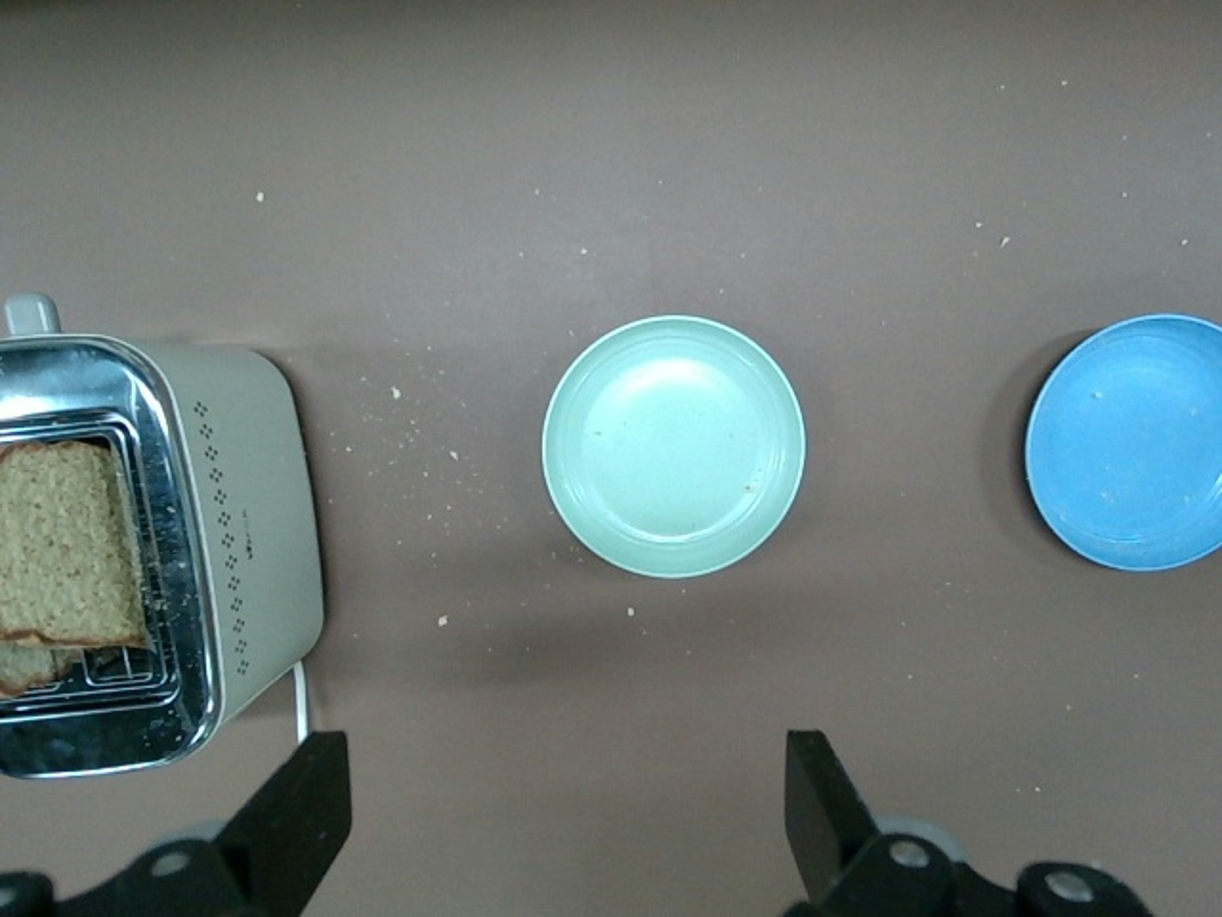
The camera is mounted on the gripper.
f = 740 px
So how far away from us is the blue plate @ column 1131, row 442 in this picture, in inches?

22.6 in.

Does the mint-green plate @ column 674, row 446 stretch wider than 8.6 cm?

Yep.

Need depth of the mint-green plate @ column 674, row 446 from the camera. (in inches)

Looks like 22.7 in.

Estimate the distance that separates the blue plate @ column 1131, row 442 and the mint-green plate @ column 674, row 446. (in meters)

Roughly 0.359 m.

